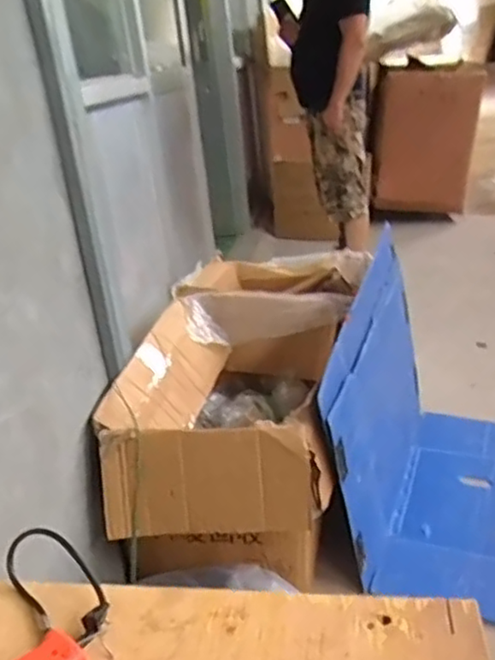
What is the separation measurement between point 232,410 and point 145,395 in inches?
9.50

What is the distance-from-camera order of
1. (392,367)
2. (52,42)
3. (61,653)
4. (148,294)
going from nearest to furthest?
(61,653), (52,42), (392,367), (148,294)

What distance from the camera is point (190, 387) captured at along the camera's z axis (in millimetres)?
1634

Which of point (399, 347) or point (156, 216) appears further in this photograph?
point (156, 216)

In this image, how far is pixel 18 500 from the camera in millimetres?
1098

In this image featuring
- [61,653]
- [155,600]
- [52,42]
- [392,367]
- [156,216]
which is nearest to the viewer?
[61,653]

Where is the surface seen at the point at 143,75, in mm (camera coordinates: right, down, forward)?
(-345, -841, 2256)

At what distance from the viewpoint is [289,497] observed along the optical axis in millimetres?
1304

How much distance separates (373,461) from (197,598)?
99.4 cm

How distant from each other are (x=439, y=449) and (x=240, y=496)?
0.857 m

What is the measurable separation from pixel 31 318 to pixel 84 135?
44.1 centimetres

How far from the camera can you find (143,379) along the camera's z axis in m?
1.534

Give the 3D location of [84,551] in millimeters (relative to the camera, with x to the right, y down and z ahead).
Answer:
(-318, 431, 1288)

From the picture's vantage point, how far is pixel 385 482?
1.645 metres

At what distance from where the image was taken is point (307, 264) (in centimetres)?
227.9

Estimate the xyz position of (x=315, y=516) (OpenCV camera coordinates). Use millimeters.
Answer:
(138, 376, 1326)

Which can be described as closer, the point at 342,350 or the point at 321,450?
the point at 321,450

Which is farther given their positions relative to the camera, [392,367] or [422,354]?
[422,354]

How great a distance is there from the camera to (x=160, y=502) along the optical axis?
1.330 m

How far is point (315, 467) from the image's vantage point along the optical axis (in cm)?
131.6

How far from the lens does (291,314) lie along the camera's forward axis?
1795 millimetres

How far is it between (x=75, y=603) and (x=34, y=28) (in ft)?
3.446

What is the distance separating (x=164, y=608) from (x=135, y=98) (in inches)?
76.08
